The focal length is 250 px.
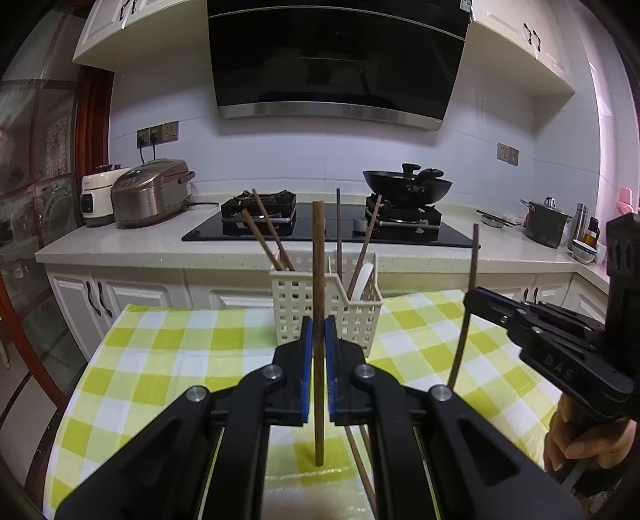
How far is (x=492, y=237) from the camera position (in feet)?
2.319

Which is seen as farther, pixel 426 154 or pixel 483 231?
pixel 426 154

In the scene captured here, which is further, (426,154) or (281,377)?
(426,154)

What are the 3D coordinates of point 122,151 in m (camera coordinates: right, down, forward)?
(-1.023, -0.585, 0.871)

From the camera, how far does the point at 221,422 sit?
64 mm

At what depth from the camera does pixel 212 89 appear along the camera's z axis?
0.809 m

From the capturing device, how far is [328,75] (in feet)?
2.252

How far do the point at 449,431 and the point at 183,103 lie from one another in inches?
50.29

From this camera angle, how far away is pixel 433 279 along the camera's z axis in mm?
545

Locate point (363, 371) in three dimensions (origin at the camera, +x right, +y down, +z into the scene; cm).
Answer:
(1.5, 3.7, 7.9)

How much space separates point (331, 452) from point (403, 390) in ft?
0.737

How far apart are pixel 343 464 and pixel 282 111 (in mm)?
1016

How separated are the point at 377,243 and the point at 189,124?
0.972m

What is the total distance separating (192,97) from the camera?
0.814 metres

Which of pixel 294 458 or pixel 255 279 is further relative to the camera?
pixel 255 279

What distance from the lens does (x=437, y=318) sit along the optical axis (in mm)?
458

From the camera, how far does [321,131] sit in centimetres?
92.1

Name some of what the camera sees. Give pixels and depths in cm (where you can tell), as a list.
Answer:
- black hob (328,228)
- steel pot (546,222)
- brown chopstick (318,280)
- wok (408,186): 63.5 cm
- white spoon (363,277): 36.3 cm
- white perforated utensil basket (352,312): 32.2 cm
